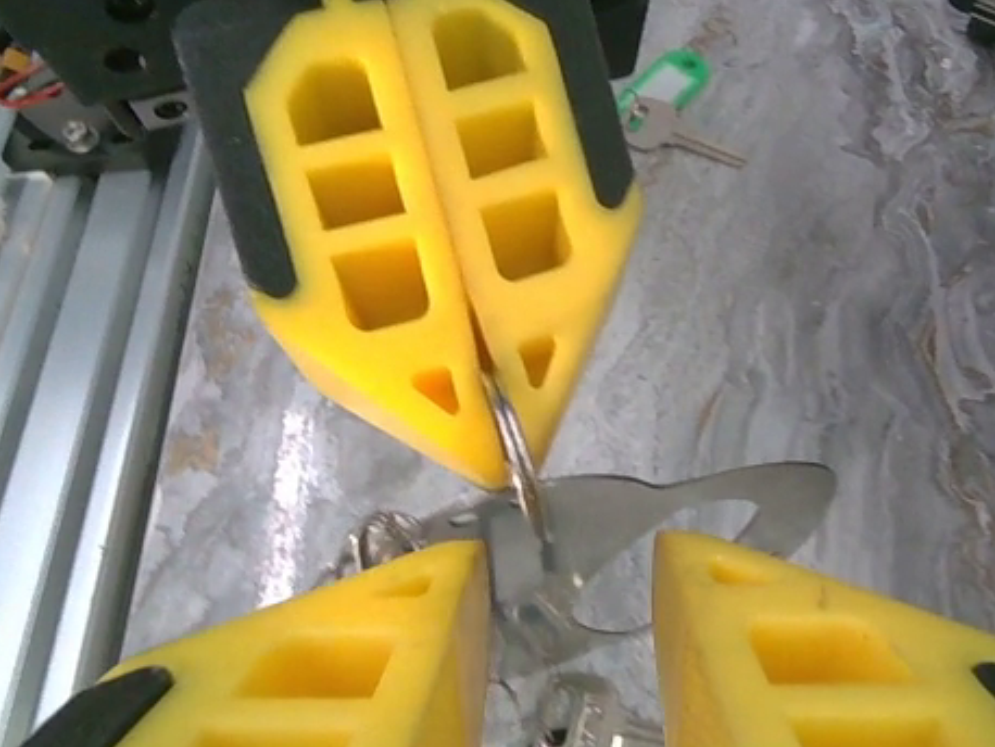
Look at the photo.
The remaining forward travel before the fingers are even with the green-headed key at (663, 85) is 0.284 m.
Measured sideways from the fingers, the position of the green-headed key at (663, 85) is 0.042 m to the right.
